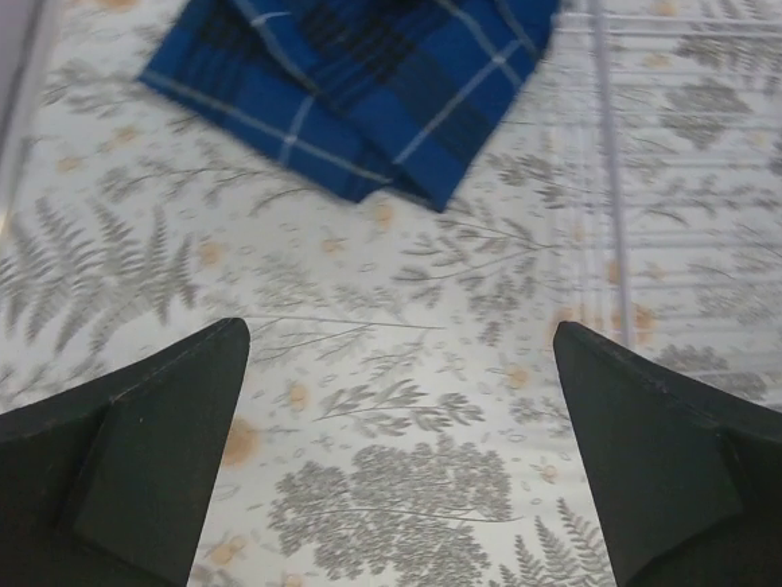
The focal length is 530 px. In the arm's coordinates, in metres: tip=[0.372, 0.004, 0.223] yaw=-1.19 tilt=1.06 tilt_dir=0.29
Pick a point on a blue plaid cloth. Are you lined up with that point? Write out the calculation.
Blue plaid cloth: pixel (366, 62)
Where the gripper would land, going straight down: (359, 348)
Gap right in the picture ≈ 0.000 m
Gap up in the picture ≈ 0.182 m
Picture right, in the arm's axes = (cos(yaw), sin(yaw)) = (cos(-1.19), sin(-1.19)) = (0.372, -0.928)
Picture up, in the arm's axes = (-sin(yaw), cos(yaw)) = (0.928, 0.372)
Move = gap right × picture right + gap up × picture up = 0.000 × (0.372, -0.928) + 0.182 × (0.928, 0.372) = (0.169, 0.068) m
Goal = tip + move = (0.372, 0.004) + (0.169, 0.068) = (0.541, 0.072) m
Distance to move = √(0.169² + 0.068²) = 0.182 m
Lined up (within 0.02 m)? 0.182 ≥ 0.02, so no
